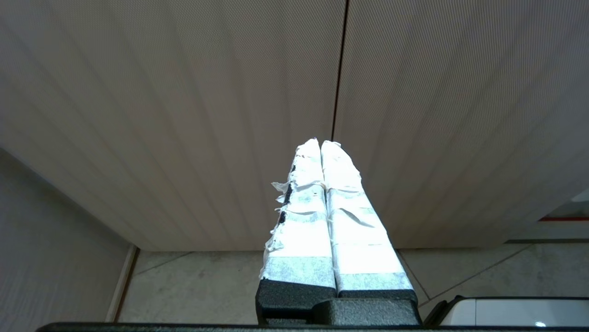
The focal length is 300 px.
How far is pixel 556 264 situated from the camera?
0.716 m

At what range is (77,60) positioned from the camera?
26.6cm

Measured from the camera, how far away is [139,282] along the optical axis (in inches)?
24.83

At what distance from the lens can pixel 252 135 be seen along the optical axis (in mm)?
367

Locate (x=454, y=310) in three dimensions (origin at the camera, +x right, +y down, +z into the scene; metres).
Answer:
(0.231, 0.203, 0.428)

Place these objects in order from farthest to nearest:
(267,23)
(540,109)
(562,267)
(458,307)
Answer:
(562,267), (458,307), (540,109), (267,23)

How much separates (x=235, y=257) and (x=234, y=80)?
47.2cm

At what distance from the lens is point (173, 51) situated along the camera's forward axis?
270mm

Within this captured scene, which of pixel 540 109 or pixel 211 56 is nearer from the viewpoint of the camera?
pixel 211 56

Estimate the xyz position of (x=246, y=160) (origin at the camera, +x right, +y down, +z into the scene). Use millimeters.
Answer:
(-66, -13, 406)

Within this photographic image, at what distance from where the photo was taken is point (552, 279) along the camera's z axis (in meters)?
0.698

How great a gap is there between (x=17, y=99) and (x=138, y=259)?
1.479 ft

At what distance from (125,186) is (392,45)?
1.346 feet

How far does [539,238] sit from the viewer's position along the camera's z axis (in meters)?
0.729

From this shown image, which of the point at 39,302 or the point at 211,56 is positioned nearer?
the point at 211,56

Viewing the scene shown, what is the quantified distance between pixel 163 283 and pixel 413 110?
0.594 m

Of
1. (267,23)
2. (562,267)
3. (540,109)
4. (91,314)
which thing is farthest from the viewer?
(562,267)

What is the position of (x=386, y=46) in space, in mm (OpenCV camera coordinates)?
(85, -114, 274)

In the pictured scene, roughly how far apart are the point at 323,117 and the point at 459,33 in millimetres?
153

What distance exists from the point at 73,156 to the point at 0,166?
9.7 cm

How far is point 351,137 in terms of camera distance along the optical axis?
37.5cm

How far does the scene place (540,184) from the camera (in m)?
0.474

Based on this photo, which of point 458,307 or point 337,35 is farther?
point 458,307
